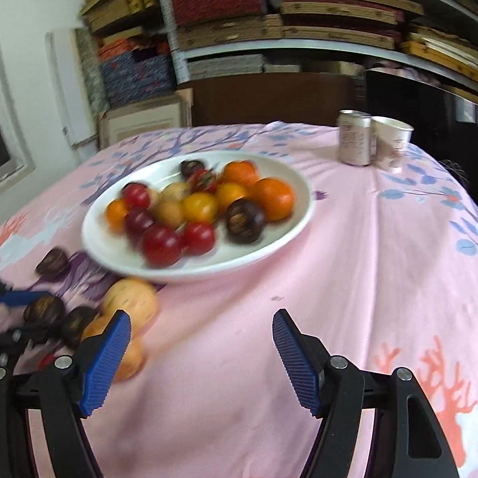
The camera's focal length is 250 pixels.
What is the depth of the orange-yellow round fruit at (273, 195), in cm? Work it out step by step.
Real span ≈ 4.5 cm
Endpoints: (262, 178), (287, 217)
Apparent span = √((287 − 262)² + (217 − 178)²) = 46 px
Distance = focal length × real span ÷ apparent span = 250 × 4.5 ÷ 46 = 24.5 cm
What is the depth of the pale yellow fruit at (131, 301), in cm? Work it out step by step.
Real span ≈ 3.9 cm
Endpoints: (111, 286), (152, 318)
Apparent span = √((152 − 111)² + (318 − 286)²) = 52 px
Distance = focal length × real span ÷ apparent span = 250 × 3.9 ÷ 52 = 18.8 cm
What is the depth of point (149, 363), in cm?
15.6
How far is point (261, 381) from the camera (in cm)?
13.3
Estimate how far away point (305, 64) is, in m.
0.884
